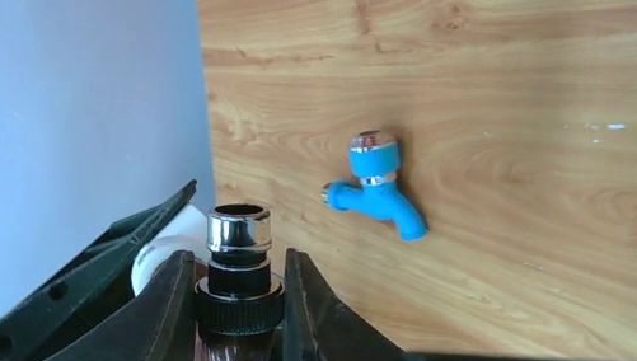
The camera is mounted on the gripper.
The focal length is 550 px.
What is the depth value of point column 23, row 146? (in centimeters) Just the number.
64.3
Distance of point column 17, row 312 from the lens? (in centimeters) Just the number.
23.2
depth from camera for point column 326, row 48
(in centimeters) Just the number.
49.0
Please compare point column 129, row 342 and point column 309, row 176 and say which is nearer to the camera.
point column 129, row 342
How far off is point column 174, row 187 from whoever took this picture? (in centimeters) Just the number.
77.2
